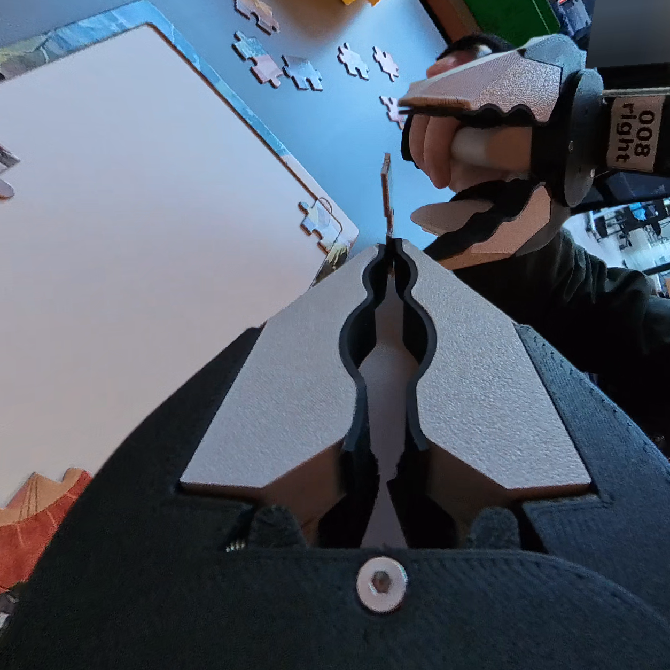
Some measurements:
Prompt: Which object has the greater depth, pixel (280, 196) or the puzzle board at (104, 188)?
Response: Pixel (280, 196).

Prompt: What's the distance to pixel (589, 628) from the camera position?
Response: 0.047 m.

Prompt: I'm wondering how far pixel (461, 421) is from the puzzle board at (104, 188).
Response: 0.233 m.

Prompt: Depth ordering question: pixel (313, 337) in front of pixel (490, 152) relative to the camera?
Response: Yes.

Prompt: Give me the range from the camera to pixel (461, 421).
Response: 0.074 m.

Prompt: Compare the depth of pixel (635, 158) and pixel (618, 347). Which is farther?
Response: Pixel (618, 347).

